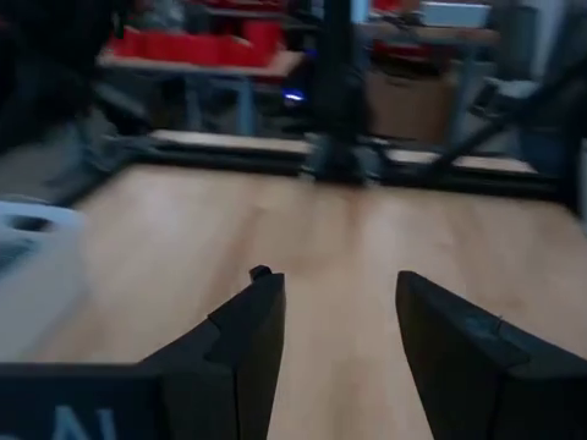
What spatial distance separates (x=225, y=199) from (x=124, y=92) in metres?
0.31

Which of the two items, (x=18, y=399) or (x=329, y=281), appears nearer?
(x=18, y=399)

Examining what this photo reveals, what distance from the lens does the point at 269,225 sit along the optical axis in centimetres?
53.7

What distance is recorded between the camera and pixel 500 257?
48.2 centimetres

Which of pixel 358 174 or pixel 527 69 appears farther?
pixel 527 69

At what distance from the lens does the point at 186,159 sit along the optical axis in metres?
0.70

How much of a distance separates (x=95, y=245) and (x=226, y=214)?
0.17 m

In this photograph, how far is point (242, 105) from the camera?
8.233ft

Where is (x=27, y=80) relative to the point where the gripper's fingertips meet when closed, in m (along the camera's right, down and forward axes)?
(-0.189, -0.112, 0.157)

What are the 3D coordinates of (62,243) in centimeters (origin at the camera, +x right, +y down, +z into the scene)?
(-20.4, 2.1, 36.0)

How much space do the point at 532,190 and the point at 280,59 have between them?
1.85m

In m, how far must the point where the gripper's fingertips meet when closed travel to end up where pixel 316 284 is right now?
0.33

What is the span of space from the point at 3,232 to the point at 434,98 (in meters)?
2.14

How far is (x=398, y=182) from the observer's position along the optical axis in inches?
25.67

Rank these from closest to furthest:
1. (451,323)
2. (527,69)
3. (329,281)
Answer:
(451,323), (329,281), (527,69)

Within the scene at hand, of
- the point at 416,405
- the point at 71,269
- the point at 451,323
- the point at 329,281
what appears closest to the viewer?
the point at 451,323

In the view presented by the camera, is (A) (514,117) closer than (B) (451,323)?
No

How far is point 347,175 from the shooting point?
2.121 ft

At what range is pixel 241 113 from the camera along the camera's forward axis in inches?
99.85

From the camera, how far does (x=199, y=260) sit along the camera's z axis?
463 mm

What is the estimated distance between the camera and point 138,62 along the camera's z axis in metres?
2.17

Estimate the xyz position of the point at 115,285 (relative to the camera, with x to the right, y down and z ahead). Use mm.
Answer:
(-187, 69, 423)

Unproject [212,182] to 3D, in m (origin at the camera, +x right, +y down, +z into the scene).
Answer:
(-0.132, -0.061, 0.655)

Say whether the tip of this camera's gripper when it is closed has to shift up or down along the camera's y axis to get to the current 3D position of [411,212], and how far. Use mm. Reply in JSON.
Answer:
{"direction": "up", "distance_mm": 32}

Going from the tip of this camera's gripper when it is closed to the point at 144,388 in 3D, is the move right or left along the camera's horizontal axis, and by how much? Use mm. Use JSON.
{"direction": "left", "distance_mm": 28}

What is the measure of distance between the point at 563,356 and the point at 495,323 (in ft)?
0.04

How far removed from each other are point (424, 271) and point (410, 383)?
163 mm
